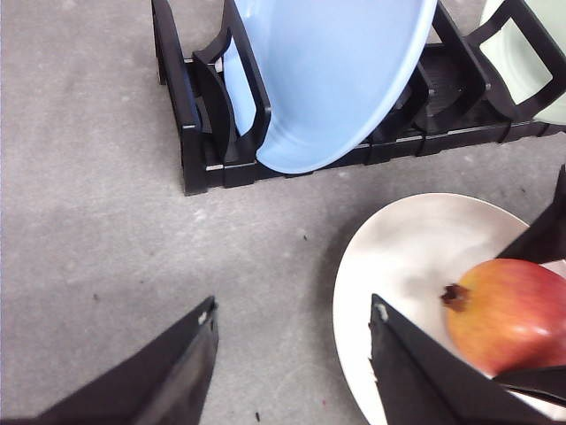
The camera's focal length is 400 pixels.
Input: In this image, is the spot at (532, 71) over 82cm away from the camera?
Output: No
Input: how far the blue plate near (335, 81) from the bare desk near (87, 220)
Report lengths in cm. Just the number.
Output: 19.2
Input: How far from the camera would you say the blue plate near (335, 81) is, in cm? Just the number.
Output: 26.0
